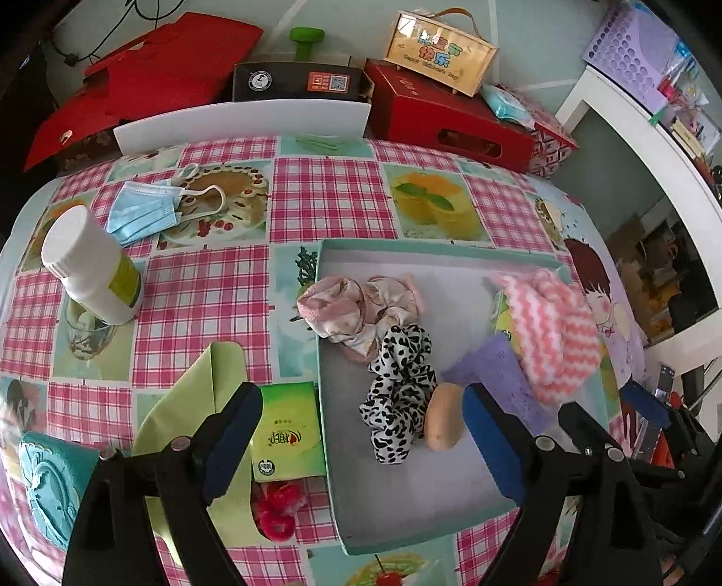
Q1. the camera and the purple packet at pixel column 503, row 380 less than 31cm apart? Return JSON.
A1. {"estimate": true}

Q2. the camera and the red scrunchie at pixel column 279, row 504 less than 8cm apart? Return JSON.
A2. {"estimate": false}

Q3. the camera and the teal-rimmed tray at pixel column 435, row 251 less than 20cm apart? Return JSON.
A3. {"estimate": false}

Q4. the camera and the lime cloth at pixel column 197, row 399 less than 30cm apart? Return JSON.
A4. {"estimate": true}

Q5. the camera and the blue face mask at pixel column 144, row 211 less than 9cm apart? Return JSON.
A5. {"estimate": false}

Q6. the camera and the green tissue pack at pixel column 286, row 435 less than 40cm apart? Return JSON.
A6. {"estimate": true}

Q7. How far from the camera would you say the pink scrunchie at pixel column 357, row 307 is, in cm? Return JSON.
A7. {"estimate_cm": 19.0}

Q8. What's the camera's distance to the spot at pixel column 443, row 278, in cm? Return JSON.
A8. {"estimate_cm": 25.7}

